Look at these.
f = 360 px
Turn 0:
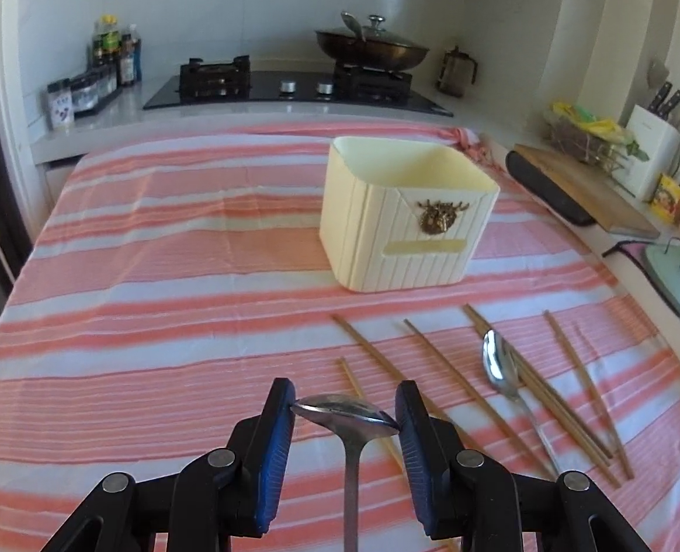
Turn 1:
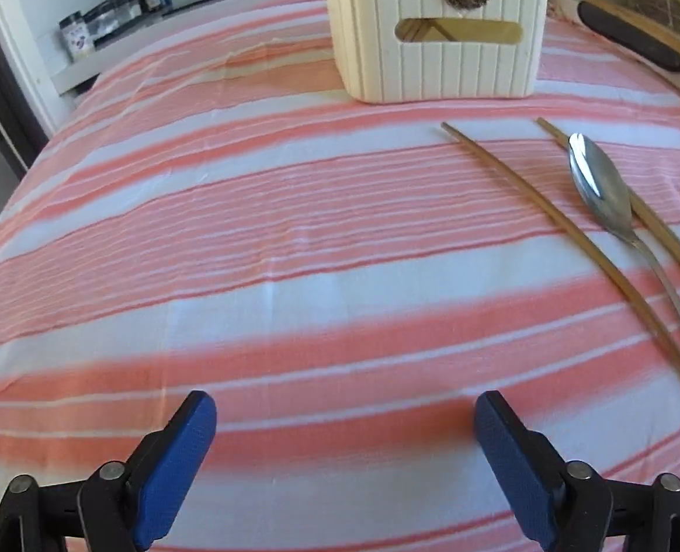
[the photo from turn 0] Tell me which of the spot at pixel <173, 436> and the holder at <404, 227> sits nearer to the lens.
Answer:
The spot at pixel <173, 436>
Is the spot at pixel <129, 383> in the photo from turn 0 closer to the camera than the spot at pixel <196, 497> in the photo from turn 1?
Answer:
No
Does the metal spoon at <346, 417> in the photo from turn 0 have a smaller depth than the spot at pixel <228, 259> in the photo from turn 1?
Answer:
Yes
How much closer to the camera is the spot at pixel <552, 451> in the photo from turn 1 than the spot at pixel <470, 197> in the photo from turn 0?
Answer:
25.5cm
